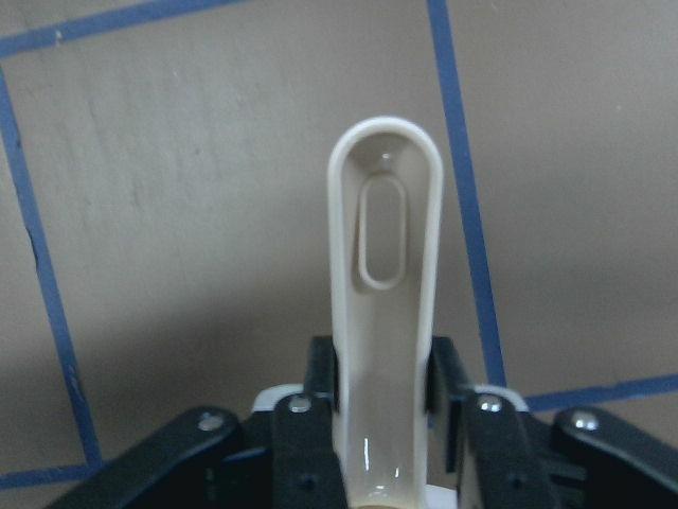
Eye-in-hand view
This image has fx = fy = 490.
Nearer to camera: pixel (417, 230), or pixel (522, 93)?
pixel (417, 230)

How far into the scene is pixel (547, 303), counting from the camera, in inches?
10.1

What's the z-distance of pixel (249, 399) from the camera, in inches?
10.7

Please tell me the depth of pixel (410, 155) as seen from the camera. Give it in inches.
5.7

